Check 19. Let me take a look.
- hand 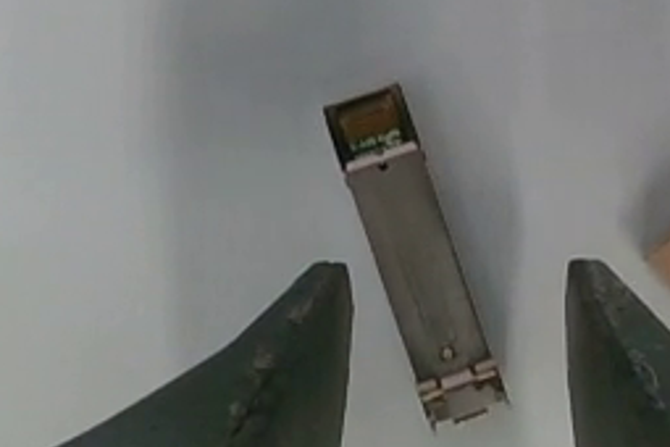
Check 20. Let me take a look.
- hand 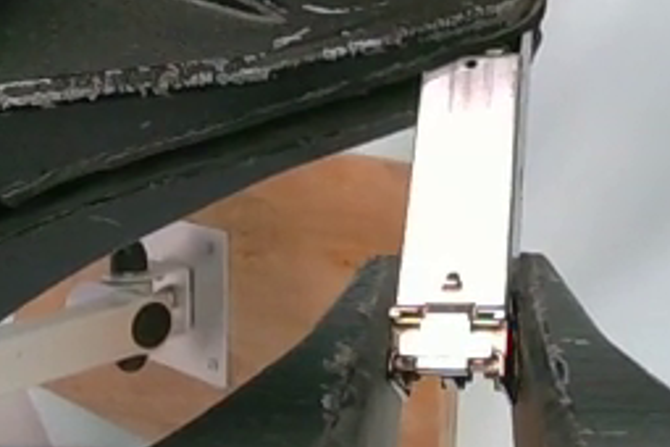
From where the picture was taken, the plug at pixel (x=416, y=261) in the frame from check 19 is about 167mm away.
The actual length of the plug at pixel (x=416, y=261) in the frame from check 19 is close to 55mm.
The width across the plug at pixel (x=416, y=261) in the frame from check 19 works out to 12mm.
